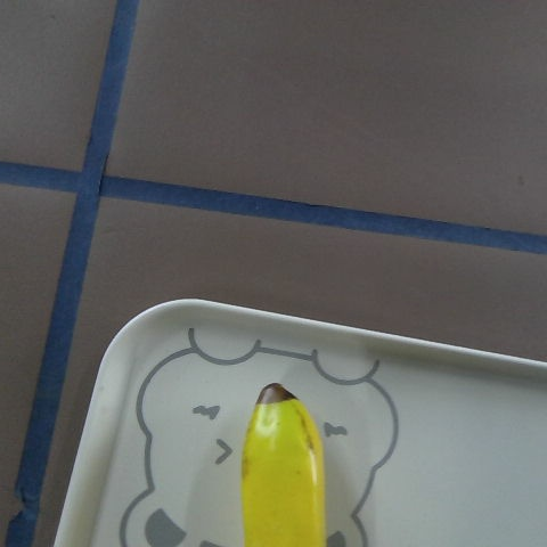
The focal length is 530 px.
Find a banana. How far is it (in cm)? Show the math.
Location: (282, 487)
Opposite edges: (242, 465), (323, 465)
Span in pixels = 323 - 242 = 81 px
True span ≈ 3.1 cm
Distance = focal length * true span / span in pixels = 530 * 3.1 / 81 = 20.3 cm
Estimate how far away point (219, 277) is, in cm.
23.8
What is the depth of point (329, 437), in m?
0.23
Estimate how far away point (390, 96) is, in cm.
26.9
